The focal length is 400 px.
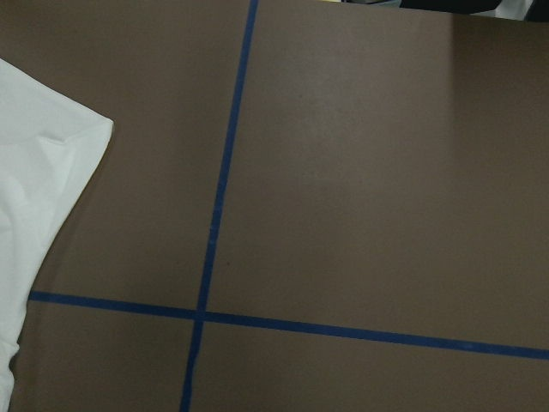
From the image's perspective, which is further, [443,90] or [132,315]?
[443,90]

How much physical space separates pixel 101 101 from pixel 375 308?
393 millimetres

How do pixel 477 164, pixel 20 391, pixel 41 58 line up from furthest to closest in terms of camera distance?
1. pixel 41 58
2. pixel 477 164
3. pixel 20 391

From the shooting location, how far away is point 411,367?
406 mm

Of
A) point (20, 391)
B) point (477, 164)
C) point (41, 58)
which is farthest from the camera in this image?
point (41, 58)

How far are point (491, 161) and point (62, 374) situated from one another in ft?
1.703

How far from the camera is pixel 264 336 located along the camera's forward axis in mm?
412

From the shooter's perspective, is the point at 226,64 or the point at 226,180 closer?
the point at 226,180

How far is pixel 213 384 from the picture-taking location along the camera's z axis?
401 millimetres

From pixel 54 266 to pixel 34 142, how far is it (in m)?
0.148

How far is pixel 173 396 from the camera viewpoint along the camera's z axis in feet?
1.306

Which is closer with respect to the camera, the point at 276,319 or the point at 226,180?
the point at 276,319

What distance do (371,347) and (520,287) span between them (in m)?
0.174

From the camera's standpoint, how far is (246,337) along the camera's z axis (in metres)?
0.412

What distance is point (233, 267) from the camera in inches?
16.85

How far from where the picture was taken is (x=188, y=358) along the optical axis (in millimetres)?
407

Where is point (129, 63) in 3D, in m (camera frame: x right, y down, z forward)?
(-0.179, -0.173, 0.484)

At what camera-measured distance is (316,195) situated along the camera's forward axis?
447 mm

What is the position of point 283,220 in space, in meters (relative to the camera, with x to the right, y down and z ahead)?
(0.009, 0.017, 0.440)

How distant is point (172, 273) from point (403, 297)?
248 mm

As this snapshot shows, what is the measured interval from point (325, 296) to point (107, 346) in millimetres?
232

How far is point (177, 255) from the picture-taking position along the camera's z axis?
431 mm

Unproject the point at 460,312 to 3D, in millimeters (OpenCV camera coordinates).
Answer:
(195, 113, 419)
